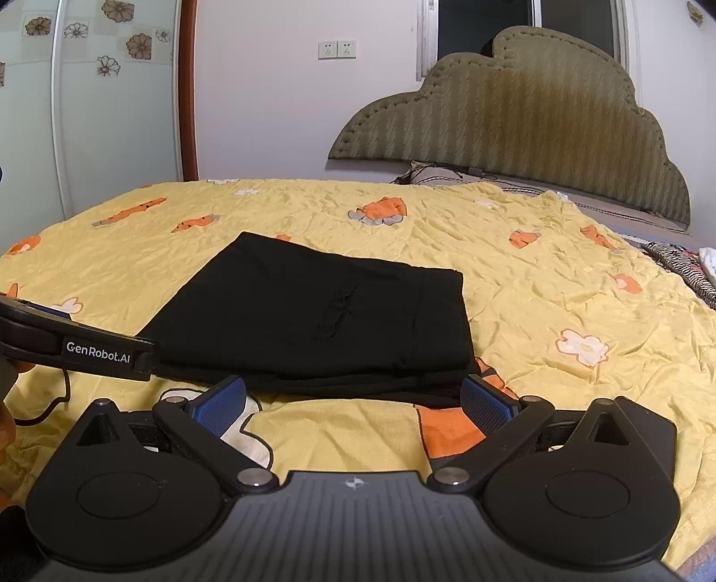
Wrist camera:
Input: Depth of point (104,141) from the viewer?
Output: It's 90.5 centimeters away.
Input: Is point (534,184) or point (382,331) the nearer one?
Output: Closer: point (382,331)
Input: Which of point (396,158) and point (196,357) is the camera farther from?
Output: It would be point (396,158).
Input: what is distance of point (326,165) to the camera
Output: 148.0 centimeters or so.
Input: Depth to point (293,43), please.
Output: Roughly 119.9 centimeters from the viewpoint.
